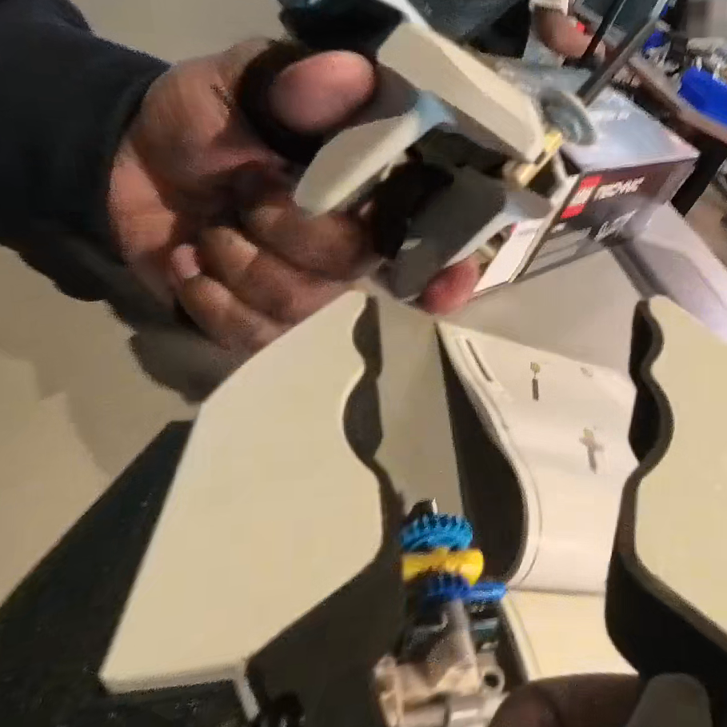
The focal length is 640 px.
From the viewpoint of this photo, the surface at (673, 570) is 6.6 centimeters away.
From the viewpoint of this photo, the surface at (675, 570) is 6.6 centimeters away.
From the viewpoint of this photo, the surface at (409, 584) is 17.7 centimeters away.
From the viewpoint of this photo, the surface at (385, 89) is 17.4 centimeters away.
